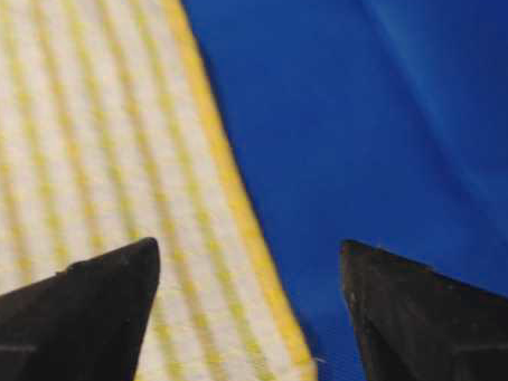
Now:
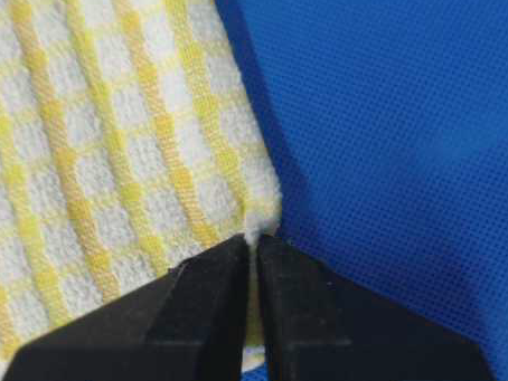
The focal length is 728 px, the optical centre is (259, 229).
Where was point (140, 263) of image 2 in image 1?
out of view
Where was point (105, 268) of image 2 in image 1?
out of view
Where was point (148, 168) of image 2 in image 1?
out of view
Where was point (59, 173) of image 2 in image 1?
out of view
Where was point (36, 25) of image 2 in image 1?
out of view
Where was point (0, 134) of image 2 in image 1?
out of view
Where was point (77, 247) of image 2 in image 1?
out of view
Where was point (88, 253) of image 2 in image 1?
out of view
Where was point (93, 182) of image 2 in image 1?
out of view
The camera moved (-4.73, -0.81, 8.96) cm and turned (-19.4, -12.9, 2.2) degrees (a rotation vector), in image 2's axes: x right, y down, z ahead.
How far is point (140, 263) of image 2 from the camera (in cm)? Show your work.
Same point in image 1: out of view, so can't triangulate
Estimated depth ≈ 17.2 cm
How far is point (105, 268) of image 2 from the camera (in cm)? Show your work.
Same point in image 1: out of view, so can't triangulate
Estimated depth ≈ 17.2 cm
